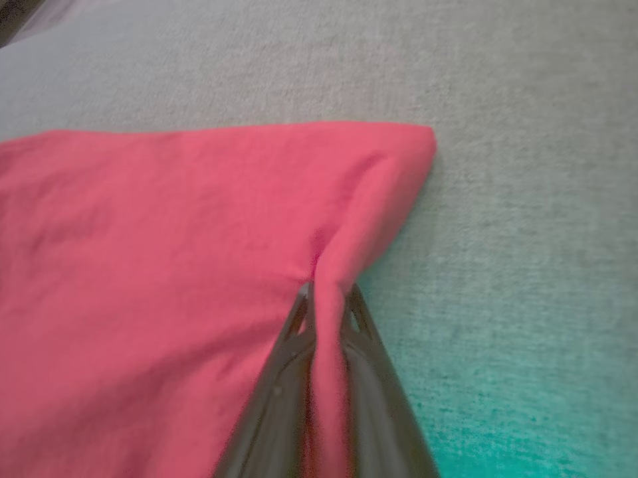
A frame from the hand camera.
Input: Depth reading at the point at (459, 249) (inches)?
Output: About 4.0 inches.
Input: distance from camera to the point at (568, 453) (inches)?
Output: About 3.0 inches.
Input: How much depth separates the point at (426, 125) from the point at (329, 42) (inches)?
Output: About 1.5 inches.
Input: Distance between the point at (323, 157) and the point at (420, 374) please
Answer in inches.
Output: About 3.0 inches.
